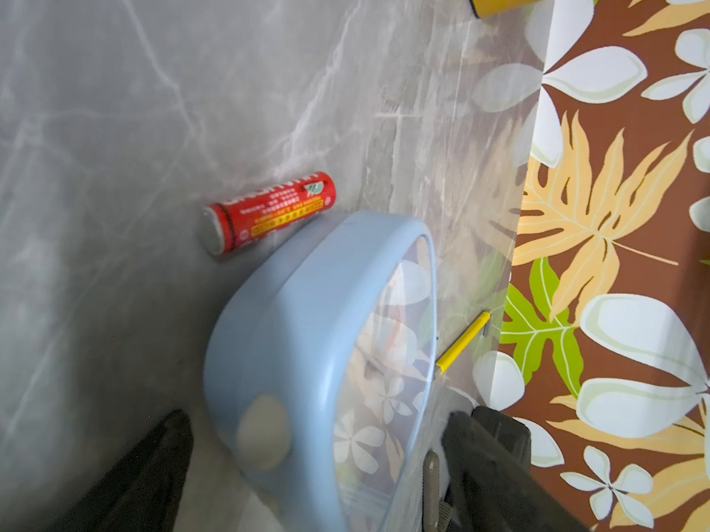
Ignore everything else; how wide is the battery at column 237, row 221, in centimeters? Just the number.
1.2
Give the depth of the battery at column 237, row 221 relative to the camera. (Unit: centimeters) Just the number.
8.7
